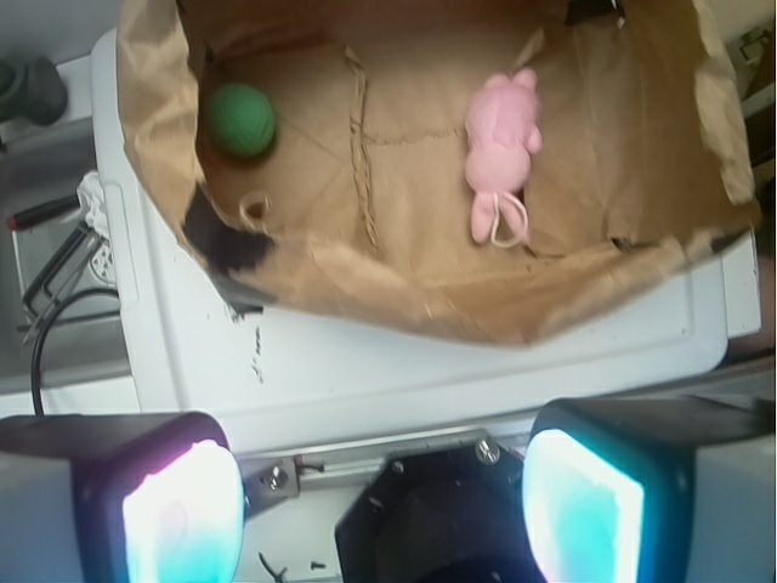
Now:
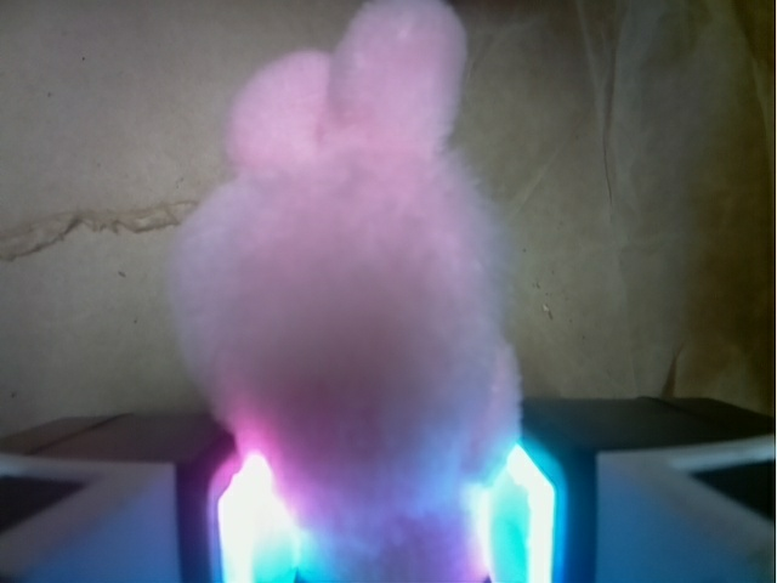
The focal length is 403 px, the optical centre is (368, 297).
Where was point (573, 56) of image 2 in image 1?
[582, 104]
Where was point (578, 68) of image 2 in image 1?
[584, 108]
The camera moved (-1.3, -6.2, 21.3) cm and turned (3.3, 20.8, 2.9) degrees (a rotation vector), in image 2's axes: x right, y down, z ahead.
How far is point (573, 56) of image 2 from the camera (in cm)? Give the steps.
Same point in image 1: (582, 104)
Lens distortion: too large to triangulate
Depth by eye ~ 9.0 cm
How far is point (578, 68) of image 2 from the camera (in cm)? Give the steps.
Same point in image 1: (584, 108)
Lens distortion: too large to triangulate
Depth by eye ~ 9.1 cm
